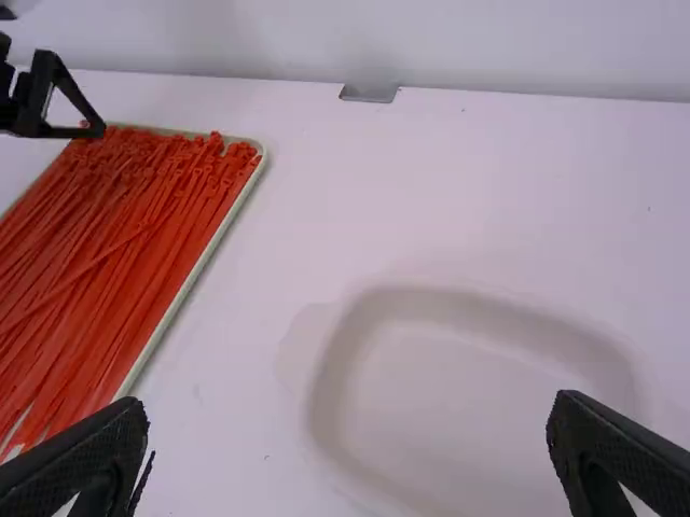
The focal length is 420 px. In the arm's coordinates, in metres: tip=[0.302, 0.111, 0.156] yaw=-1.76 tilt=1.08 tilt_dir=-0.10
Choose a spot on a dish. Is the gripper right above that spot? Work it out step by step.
Dish: pixel (465, 378)
Spot straight below the gripper: (403, 505)
Error right in the picture ≈ 0.047 m
Error up in the picture ≈ 0.074 m
Picture right, in the arm's axes = (cos(yaw), sin(yaw)) = (cos(-1.76), sin(-1.76)) = (-0.188, -0.982)
Picture up, in the arm's axes = (-sin(yaw), cos(yaw)) = (0.982, -0.188)
Move = error right · picture right + error up · picture up = 0.047 · (-0.188, -0.982) + 0.074 · (0.982, -0.188) = (0.064, -0.060) m
New position = tip + move = (0.302, 0.111) + (0.064, -0.060) = (0.366, 0.051) m
Length of the move = √(0.064² + (-0.060)²) = 0.088 m
Lined up (within 0.02 m)? 0.088 ≥ 0.02, so no
